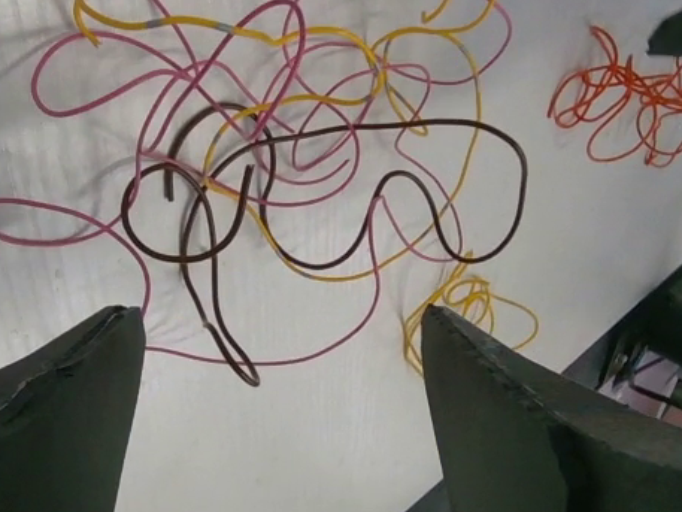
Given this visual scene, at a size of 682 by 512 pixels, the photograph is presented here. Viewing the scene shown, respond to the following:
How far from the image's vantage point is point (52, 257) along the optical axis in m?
0.179

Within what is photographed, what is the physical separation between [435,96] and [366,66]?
4.9cm

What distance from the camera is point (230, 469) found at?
0.944 ft

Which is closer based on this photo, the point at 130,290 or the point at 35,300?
the point at 35,300

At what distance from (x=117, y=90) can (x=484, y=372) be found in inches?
4.89

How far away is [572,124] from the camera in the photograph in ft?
1.251

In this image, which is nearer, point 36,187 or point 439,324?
point 439,324

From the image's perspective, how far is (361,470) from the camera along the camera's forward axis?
0.381 m

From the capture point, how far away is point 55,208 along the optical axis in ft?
0.567

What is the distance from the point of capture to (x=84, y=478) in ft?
0.345

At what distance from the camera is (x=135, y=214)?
0.193m

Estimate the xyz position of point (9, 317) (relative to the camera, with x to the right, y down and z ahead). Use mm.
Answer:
(-95, 17, 177)

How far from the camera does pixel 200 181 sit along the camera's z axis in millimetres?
205

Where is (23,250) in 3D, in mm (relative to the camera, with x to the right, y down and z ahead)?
(-88, -2, 171)

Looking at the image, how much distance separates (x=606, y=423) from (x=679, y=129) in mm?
515

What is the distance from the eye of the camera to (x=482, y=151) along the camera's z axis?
32.5cm

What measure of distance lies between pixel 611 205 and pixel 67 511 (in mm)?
463

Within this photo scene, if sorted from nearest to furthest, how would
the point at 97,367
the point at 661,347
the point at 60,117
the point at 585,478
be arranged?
the point at 585,478 → the point at 97,367 → the point at 60,117 → the point at 661,347

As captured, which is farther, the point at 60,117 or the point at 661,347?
the point at 661,347

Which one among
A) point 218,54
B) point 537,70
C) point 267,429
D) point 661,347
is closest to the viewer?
point 218,54

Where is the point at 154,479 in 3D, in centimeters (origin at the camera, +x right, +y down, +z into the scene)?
(-7.5, 8.9, 25.4)

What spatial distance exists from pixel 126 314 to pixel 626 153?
0.419 metres

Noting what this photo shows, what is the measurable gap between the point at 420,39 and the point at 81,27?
139mm
